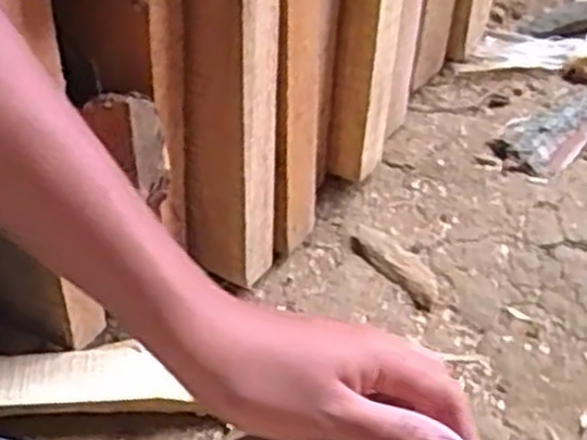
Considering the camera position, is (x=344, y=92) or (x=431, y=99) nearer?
(x=344, y=92)

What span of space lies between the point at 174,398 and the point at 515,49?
46.7 cm

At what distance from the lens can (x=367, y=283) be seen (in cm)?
61.1

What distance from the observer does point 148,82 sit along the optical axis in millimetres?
469

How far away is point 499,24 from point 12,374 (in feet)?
1.806

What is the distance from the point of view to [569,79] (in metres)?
0.754

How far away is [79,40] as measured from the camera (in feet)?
1.477

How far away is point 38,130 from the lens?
1.131ft

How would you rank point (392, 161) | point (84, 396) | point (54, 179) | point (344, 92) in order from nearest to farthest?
point (54, 179) → point (84, 396) → point (344, 92) → point (392, 161)

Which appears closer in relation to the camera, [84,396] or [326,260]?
[84,396]

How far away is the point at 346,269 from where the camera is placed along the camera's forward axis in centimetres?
61.9

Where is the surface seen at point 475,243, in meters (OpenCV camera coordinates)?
(0.134, 0.017, 0.628)

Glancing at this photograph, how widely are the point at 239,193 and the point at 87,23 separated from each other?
14.6cm

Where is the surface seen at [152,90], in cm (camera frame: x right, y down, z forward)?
(-8.0, -7.3, 47.5)

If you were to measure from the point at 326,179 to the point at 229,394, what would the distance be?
320mm

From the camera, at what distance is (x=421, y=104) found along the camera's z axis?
0.739 meters

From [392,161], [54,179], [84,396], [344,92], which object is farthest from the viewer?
[392,161]

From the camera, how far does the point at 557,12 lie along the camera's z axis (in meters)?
0.812

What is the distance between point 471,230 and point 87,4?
1.111ft

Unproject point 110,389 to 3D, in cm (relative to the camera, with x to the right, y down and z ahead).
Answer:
(-11.3, 10.5, 52.2)

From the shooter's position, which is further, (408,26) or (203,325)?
(408,26)

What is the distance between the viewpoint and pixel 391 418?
0.377 meters

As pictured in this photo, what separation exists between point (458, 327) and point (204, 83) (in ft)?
0.795
